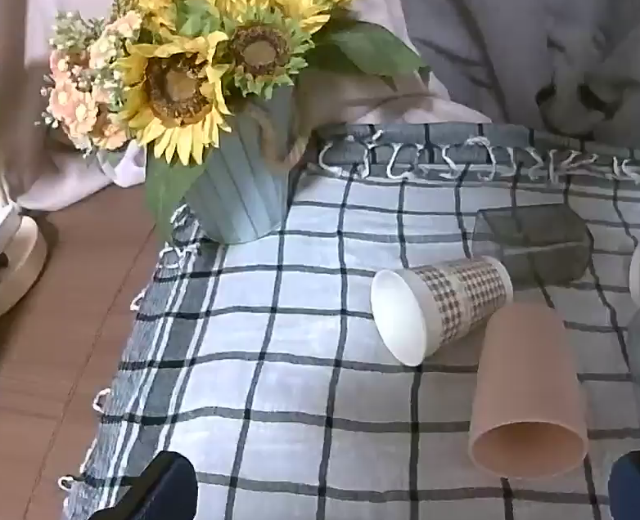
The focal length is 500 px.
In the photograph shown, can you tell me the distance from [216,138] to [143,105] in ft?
0.203

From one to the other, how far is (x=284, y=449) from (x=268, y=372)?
0.219 ft

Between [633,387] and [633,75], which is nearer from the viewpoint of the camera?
[633,387]

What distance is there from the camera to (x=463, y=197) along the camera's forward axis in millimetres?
523

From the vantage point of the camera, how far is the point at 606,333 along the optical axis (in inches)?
14.34

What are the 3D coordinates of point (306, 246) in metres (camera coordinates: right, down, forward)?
(-0.013, -0.013, 0.490)

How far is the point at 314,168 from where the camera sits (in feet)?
1.908

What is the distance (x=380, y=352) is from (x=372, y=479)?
0.106 m

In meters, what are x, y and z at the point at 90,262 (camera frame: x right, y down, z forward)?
(-0.261, -0.003, 0.530)

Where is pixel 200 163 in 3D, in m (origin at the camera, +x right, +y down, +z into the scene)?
(-0.086, -0.069, 0.352)

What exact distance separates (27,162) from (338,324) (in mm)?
525

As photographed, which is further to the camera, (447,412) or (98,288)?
(98,288)

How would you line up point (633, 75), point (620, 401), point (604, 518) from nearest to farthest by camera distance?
point (604, 518) → point (620, 401) → point (633, 75)

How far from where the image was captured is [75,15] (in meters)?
0.312

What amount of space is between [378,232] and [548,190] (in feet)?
0.668

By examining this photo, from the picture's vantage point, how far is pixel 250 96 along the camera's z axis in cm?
38.5

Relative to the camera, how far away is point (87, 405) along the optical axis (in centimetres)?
38.0

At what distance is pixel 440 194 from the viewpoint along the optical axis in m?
0.534

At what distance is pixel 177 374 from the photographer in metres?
0.386

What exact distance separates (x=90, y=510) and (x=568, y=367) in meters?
0.346

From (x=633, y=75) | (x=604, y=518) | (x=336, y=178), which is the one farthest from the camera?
(x=336, y=178)

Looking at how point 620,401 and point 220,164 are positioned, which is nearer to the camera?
point 620,401

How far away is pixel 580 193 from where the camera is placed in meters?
0.512
